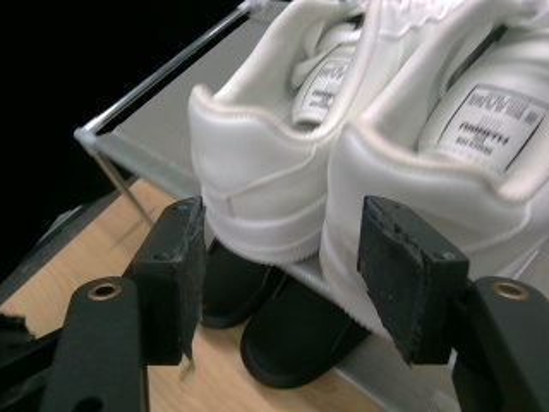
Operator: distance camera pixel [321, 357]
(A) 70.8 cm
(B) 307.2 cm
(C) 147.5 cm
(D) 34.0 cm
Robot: (D) 34.0 cm
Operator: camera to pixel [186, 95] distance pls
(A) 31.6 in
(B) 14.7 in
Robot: (B) 14.7 in
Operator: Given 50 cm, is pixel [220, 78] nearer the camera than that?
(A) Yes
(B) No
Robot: (A) Yes
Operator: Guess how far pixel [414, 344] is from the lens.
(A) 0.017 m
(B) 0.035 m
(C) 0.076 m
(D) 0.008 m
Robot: (C) 0.076 m
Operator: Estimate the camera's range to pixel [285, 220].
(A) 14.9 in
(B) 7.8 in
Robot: (B) 7.8 in
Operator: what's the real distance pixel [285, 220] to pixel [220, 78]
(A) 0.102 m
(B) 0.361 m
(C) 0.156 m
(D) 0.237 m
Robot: (D) 0.237 m
